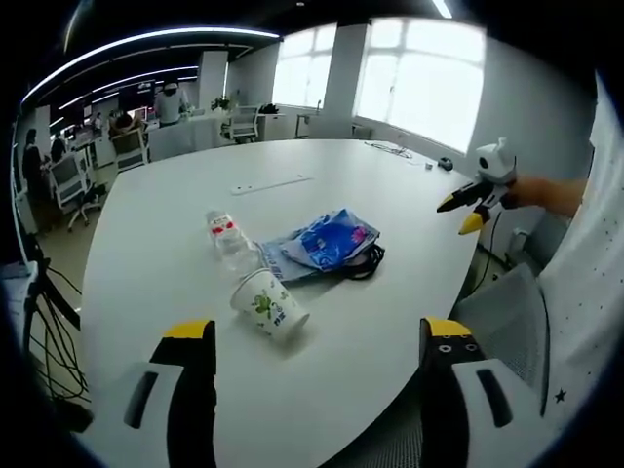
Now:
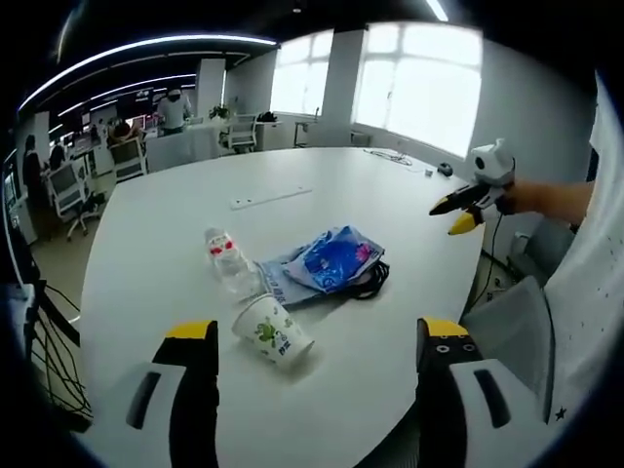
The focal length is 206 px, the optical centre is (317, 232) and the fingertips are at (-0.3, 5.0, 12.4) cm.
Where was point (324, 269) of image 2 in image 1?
[320, 249]
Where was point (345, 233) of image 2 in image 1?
[342, 216]
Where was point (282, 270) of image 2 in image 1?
[280, 250]
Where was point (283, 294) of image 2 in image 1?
[280, 272]
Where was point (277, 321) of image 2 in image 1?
[273, 293]
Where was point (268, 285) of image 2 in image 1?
[266, 263]
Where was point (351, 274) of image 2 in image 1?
[347, 254]
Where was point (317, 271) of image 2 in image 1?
[314, 251]
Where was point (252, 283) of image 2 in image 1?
[250, 260]
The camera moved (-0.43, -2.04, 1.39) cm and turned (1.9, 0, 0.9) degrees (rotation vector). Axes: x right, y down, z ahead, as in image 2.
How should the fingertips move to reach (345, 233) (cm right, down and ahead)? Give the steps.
Match in image 1: (342, 216)
Lens distortion: small
With the camera's turn undone = (342, 216) rotated by (-1.9, 0, -0.9) degrees = (342, 222)
Parallax in y = 222 - 233 = -11 px
Pixels from centre = 222 - 232 = -10 px
Depth = (focal length * move down - pixels from centre * move ahead) / parallax = (206 * (-2.04) - (-10) * 1.39) / (-11) = (-420.24 - (-13.9)) / (-11) = -406.34 / (-11) = 36.9 cm
Right of the camera = (x - centre x) * depth / focal length = (345 - 317) * 36.9 / 206 = 5.0 cm
Down from the camera = (y - centre y) * depth / focal length = (233 - 232) * 36.9 / 206 = 0.2 cm
Offset = (right, down, depth) - fingertips = (5.0, 0.2, 36.9) - (-0.3, 5.0, 12.4) = (5.3, -4.8, 24.5) cm
Would the fingertips close on that exact spot? no
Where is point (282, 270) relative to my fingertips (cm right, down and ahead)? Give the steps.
Match in image 1: (280, 250)
Lens distortion: small
With the camera's turn undone = (280, 250) rotated by (-1.9, 0, -0.9) degrees = (280, 257)
Parallax in y = 257 - 270 = -13 px
Pixels from centre = 257 - 232 = 25 px
Depth = (focal length * move down - pixels from centre * move ahead) / parallax = (206 * (-2.04) - 25 * 1.39) / (-13) = (-420.24 - 34.75) / (-13) = -454.99 / (-13) = 35.0 cm
Right of the camera: about -6.1 cm
Down from the camera: about 6.6 cm
Offset = (right, down, depth) - fingertips = (-6.1, 6.6, 35.0) - (-0.3, 5.0, 12.4) = (-5.8, 1.6, 22.6) cm
Would the fingertips close on that exact spot? no
